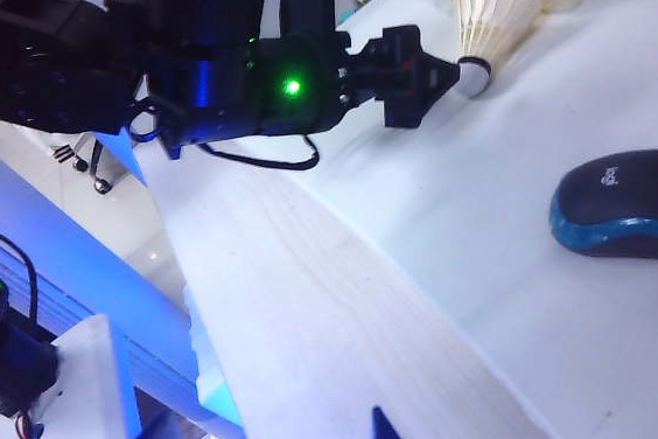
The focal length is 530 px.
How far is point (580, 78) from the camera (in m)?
0.368
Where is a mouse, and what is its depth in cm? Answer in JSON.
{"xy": [624, 204], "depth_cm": 25.3}
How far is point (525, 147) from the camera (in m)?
0.351
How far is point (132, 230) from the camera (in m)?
2.250
